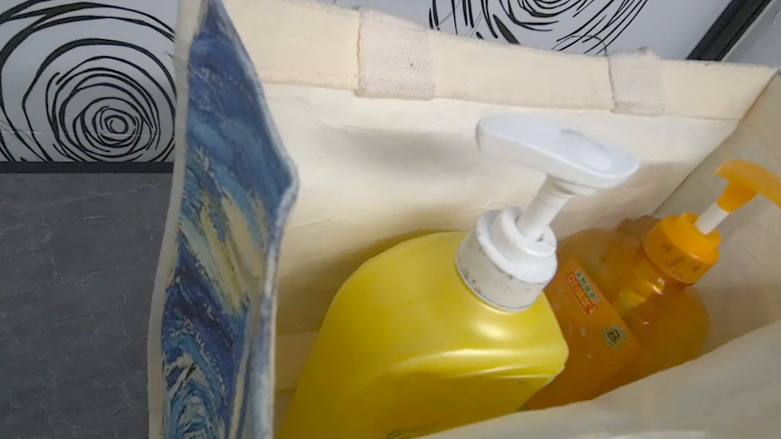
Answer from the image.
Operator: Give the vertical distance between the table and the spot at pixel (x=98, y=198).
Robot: 0.0 cm
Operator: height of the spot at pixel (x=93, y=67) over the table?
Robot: 7.1 cm
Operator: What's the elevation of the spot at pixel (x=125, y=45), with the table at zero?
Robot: 9.3 cm
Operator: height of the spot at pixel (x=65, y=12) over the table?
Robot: 11.5 cm
